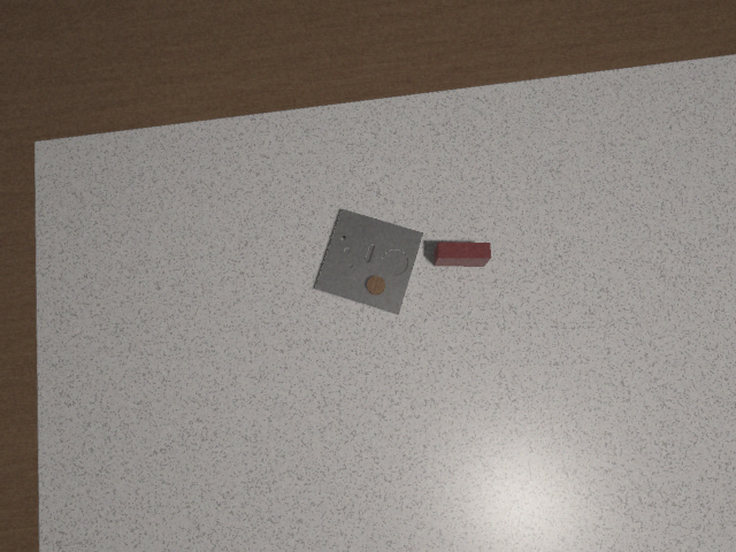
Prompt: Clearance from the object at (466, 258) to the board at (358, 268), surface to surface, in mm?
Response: 18 millimeters

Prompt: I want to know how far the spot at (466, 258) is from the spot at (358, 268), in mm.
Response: 126 millimeters

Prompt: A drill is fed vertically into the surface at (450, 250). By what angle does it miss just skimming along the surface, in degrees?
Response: 90°

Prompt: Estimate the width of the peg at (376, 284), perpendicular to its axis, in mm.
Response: 21 millimeters

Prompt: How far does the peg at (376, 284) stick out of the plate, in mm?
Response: 9 millimeters

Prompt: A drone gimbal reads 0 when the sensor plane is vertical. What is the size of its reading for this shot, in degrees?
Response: 78°

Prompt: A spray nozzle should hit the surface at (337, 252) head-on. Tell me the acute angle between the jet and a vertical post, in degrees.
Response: 1°

